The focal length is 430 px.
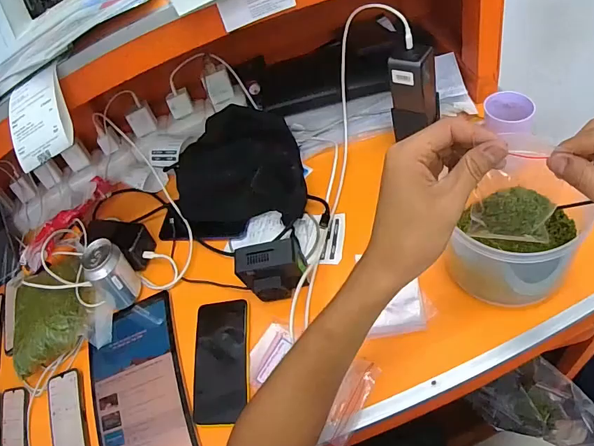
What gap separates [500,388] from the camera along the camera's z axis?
651 millimetres

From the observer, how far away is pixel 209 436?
1.510ft

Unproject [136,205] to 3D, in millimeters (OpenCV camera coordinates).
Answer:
(-296, -29, 737)

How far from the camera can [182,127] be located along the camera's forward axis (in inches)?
29.91

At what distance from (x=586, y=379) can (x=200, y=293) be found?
79.5cm

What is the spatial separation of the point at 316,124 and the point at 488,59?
0.965 ft

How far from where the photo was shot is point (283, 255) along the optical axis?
19.58 inches

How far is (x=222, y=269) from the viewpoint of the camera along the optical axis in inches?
23.92

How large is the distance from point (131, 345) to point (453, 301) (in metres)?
0.442

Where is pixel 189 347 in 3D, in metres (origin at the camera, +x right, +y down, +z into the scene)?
(-0.150, 0.156, 0.536)

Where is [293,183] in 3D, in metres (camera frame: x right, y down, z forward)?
(-0.006, -0.054, 0.593)

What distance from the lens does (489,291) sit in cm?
42.9

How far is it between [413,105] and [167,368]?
0.483 m

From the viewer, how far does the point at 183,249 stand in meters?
0.642

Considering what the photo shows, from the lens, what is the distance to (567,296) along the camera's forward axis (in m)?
0.426

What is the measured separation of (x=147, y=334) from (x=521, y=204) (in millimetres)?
508

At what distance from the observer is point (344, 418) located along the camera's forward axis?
420 millimetres
